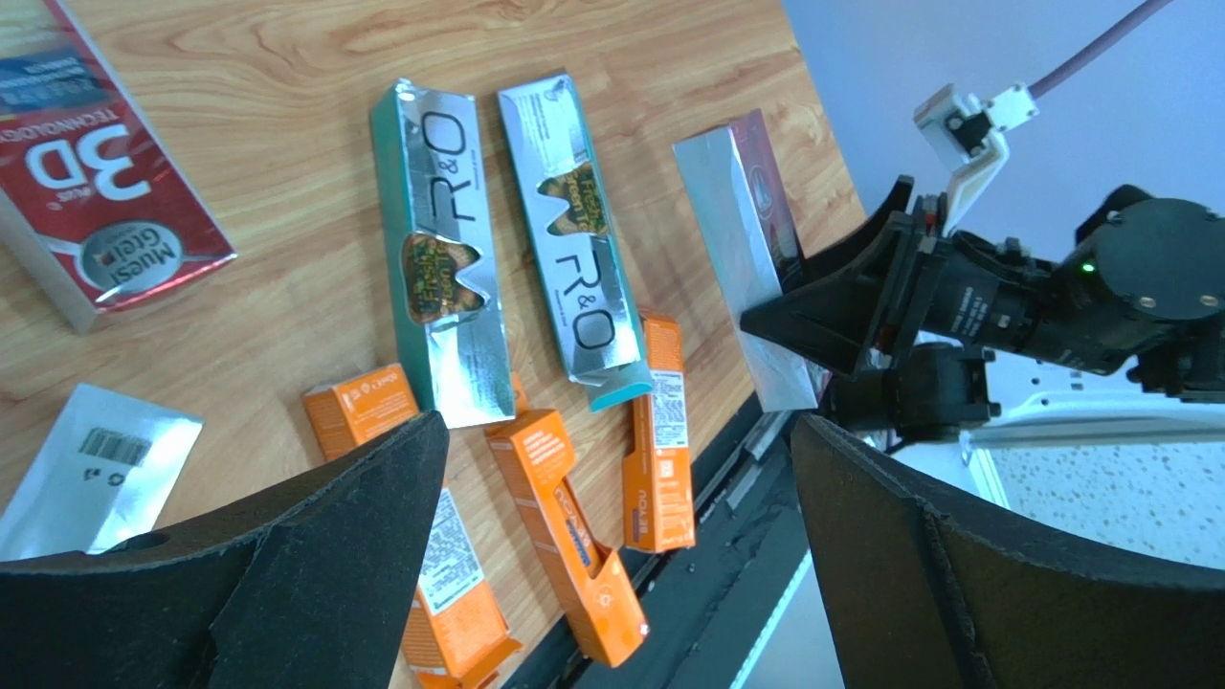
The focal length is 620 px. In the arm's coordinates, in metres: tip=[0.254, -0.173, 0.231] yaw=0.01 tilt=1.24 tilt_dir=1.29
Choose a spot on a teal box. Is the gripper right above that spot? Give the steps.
Teal box: at (593, 309)
Spot straight below the gripper: (335, 468)
Error right in the picture ≈ 0.131 m
Error up in the picture ≈ 0.104 m
Picture right, in the arm's axes = (cos(yaw), sin(yaw)) = (cos(0.01), sin(0.01)) = (1.000, 0.010)
Picture up, in the arm's axes = (-sin(yaw), cos(yaw)) = (-0.010, 1.000)
Move = error right × picture right + error up × picture up = 0.131 × (1.000, 0.010) + 0.104 × (-0.010, 1.000) = (0.130, 0.105) m
Goal = tip + move = (0.254, -0.173) + (0.130, 0.105) = (0.384, -0.068) m
Length of the move = √(0.130² + 0.105²) = 0.167 m
Lined up (within 0.02 m)? 0.167 ≥ 0.02, so no
